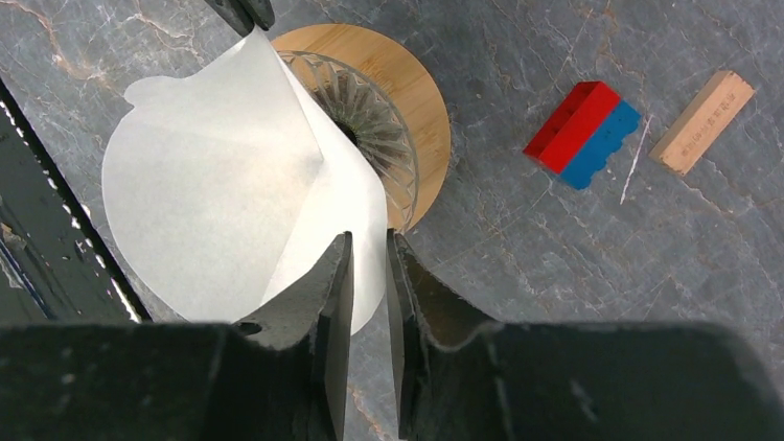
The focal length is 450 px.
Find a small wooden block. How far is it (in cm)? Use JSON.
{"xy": [710, 112], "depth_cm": 31.4}
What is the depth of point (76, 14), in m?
0.306
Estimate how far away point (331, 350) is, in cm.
7.8
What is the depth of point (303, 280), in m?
0.102
